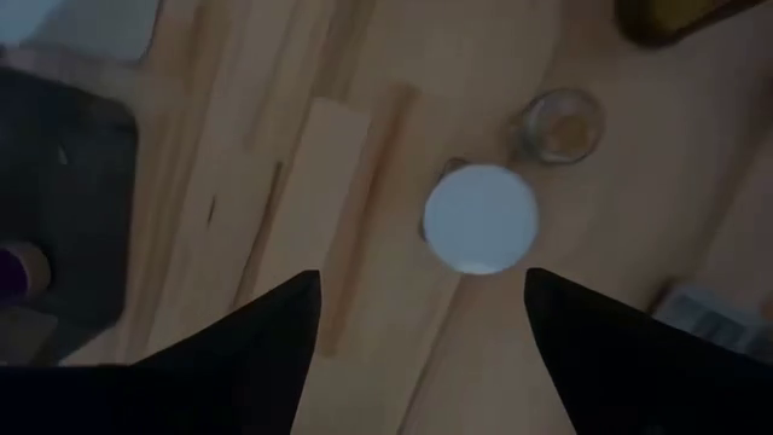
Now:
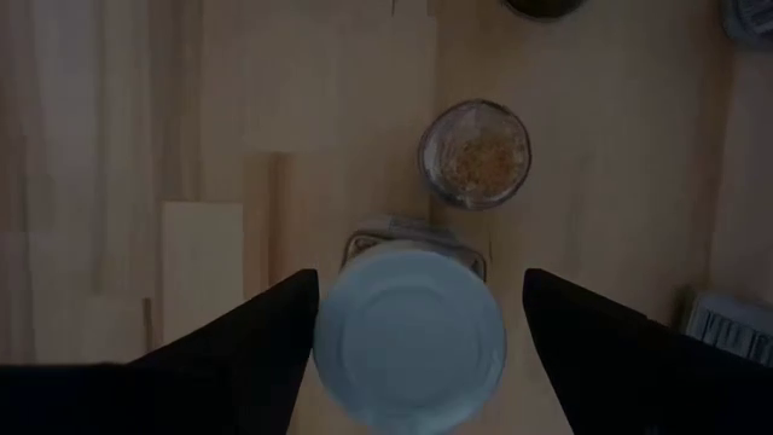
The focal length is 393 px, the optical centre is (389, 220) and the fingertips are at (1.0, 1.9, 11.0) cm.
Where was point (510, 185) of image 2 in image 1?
[579, 152]
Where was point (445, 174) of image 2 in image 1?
[539, 131]
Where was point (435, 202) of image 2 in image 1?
[514, 156]
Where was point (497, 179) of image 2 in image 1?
[574, 143]
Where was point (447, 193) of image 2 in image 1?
[535, 145]
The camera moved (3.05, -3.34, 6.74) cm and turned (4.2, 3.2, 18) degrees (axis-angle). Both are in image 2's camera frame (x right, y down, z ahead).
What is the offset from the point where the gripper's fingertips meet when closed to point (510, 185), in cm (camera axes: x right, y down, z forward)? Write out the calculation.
In image 1: (579, 152)
Lens distortion: small
Without the rotation = (579, 152) rotated by (-4.2, -3.2, -18) degrees = (526, 132)
Disparity in y = 132 − 185 = -53 px
Pixels from centre = 132 − 220 = -88 px
Depth = (focal length × move down − pixels from centre × move ahead) ÷ disparity = (393 × (-3.34) − (-88) × 6.74) ÷ (-53) = (-1312.62 − (-593.12)) ÷ (-53) = -719.5 ÷ (-53) = 13.6 cm
Right of the camera = (x − centre x) × depth ÷ focal length = (510 − 389) × 13.6 ÷ 393 = 4.2 cm
Down from the camera = (y − centre y) × depth ÷ focal length = (185 − 220) × 13.6 ÷ 393 = -1.2 cm
Offset = (right, down, depth) − fingertips = (4.2, -1.2, 13.6) − (1.0, 1.9, 11.0) = (3.2, -3.1, 2.6) cm
Is that point where the fingertips would close? no
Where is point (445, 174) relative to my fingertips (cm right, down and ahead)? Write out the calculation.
In image 1: (539, 131)
Lens distortion: small
Without the rotation = (539, 131) rotated by (-4.2, -3.2, -18) degrees = (483, 125)
Disparity in y = 125 − 174 = -49 px
Pixels from centre = 125 − 220 = -95 px
Depth = (focal length × move down − pixels from centre × move ahead) ÷ disparity = (393 × (-3.34) − (-95) × 6.74) ÷ (-49) = (-1312.62 − (-640.3)) ÷ (-49) = -672.32 ÷ (-49) = 13.7 cm
Right of the camera = (x − centre x) × depth ÷ focal length = (445 − 389) × 13.7 ÷ 393 = 2.0 cm
Down from the camera = (y − centre y) × depth ÷ focal length = (174 − 220) × 13.7 ÷ 393 = -1.6 cm
Offset = (right, down, depth) − fingertips = (2.0, -1.6, 13.7) − (1.0, 1.9, 11.0) = (1.0, -3.5, 2.7) cm
Is that point where the fingertips would close? no
